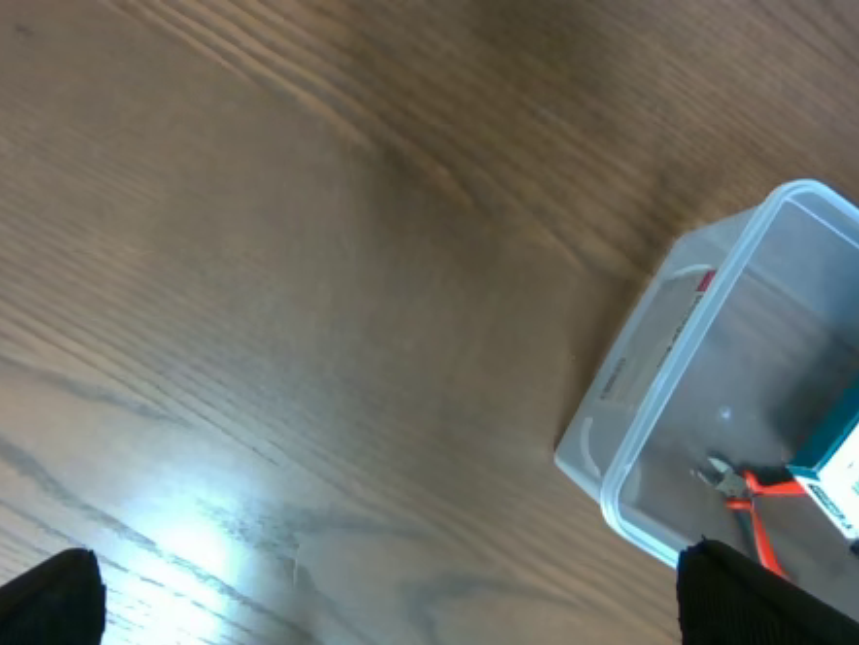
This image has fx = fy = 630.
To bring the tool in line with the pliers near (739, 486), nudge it right.
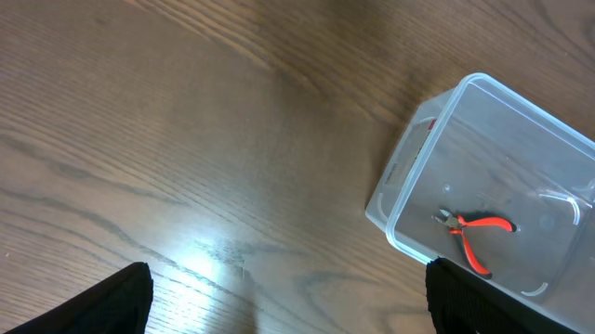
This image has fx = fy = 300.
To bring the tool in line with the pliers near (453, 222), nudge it right.
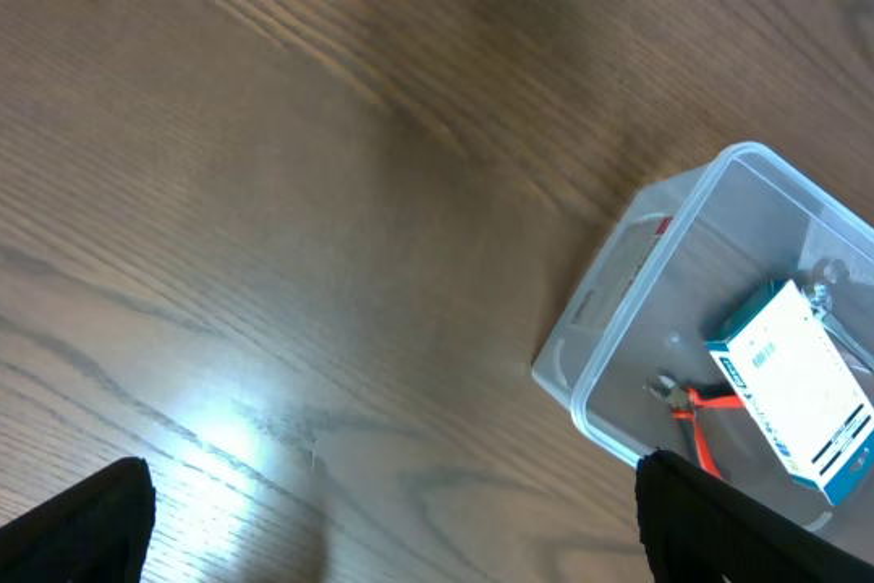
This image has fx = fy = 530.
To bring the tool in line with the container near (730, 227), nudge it right.
